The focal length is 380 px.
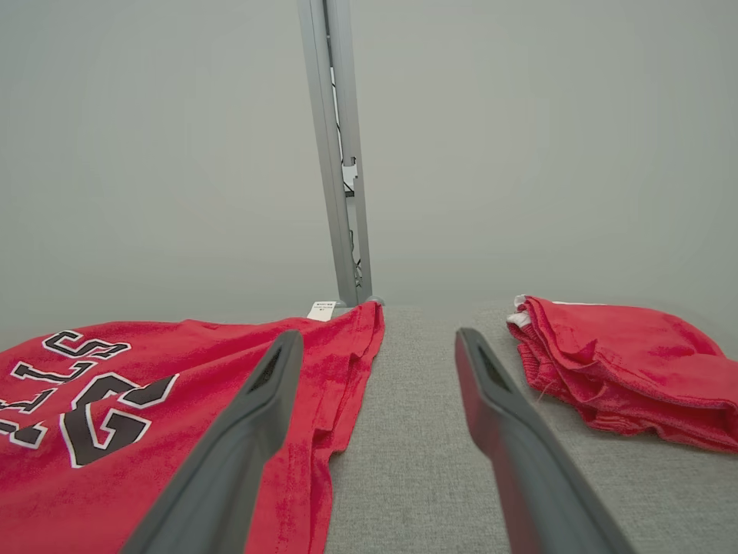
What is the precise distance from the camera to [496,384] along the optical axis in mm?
85

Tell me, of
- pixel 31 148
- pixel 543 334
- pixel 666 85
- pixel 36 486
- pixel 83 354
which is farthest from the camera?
pixel 31 148

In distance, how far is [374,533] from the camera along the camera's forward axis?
181 millimetres

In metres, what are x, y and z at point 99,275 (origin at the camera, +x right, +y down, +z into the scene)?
(-0.533, -0.002, 0.750)

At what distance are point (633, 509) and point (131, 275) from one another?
83.4 centimetres

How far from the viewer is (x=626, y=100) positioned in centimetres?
59.2

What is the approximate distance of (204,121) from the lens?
63.5cm

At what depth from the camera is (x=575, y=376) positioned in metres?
0.23

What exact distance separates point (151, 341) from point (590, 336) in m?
0.35

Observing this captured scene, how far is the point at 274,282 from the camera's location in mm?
737

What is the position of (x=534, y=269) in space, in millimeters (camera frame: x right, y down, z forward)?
(306, -14, 705)

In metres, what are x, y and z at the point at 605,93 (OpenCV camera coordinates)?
(0.362, -0.281, 0.592)

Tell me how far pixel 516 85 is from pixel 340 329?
48.6 cm

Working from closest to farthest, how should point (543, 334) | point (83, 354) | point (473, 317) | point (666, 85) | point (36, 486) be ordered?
point (36, 486) < point (543, 334) < point (83, 354) < point (473, 317) < point (666, 85)

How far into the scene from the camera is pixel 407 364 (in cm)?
31.4

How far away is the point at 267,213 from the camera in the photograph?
688 millimetres

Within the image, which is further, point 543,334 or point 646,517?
point 543,334

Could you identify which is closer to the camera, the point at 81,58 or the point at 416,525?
the point at 416,525

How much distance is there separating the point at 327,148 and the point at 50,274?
61.4 cm

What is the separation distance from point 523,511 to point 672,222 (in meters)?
0.79

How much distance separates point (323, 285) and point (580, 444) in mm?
563

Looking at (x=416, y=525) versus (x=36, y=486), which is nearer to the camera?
(x=416, y=525)

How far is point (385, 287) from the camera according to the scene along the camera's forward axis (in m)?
0.74
